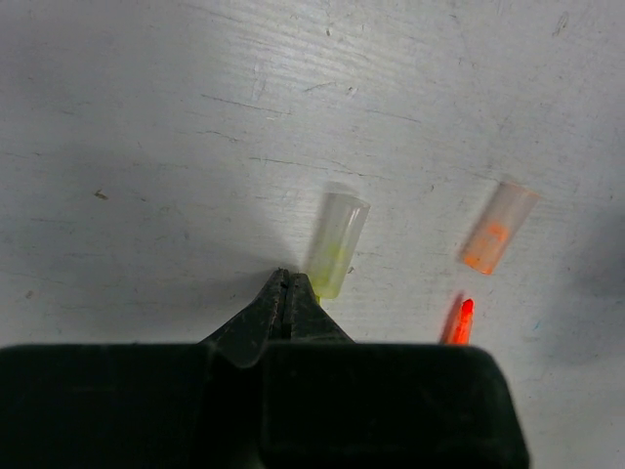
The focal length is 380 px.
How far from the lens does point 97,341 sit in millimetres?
141

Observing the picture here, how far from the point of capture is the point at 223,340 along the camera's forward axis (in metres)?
0.082

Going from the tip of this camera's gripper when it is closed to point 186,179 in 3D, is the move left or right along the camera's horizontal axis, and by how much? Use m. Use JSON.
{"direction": "left", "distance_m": 0.034}

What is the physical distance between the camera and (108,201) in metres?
0.122

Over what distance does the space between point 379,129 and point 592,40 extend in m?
0.090

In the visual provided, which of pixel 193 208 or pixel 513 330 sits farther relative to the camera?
pixel 513 330

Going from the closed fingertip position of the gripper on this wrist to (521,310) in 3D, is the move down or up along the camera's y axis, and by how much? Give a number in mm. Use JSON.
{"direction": "down", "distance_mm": 21}

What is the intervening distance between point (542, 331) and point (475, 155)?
12.0 cm

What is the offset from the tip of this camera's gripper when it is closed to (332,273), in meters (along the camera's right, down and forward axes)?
(0.016, -0.003, 0.006)

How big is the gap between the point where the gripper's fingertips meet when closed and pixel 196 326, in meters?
0.041

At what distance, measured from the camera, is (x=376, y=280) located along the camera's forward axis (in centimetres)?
16.4

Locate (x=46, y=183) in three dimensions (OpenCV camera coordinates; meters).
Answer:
(-0.078, -0.017, 0.115)

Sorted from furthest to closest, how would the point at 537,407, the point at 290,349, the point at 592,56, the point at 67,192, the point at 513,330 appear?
the point at 537,407
the point at 513,330
the point at 592,56
the point at 67,192
the point at 290,349

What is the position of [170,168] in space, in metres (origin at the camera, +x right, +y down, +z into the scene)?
(-0.043, -0.022, 0.123)

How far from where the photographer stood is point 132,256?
0.431 feet

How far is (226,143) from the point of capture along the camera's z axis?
12.4 cm

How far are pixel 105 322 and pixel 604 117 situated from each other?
0.711ft

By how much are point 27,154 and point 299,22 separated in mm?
89

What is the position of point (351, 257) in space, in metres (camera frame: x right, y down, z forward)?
(0.019, 0.008, 0.155)

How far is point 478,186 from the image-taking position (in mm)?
157

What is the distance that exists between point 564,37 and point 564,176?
0.057m

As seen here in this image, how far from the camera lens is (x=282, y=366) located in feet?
0.111

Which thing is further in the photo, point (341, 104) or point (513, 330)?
point (513, 330)

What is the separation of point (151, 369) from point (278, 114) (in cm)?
10.6

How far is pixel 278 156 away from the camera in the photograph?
0.131 meters

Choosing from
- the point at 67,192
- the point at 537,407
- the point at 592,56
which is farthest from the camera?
the point at 537,407

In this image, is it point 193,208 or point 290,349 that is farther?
point 193,208
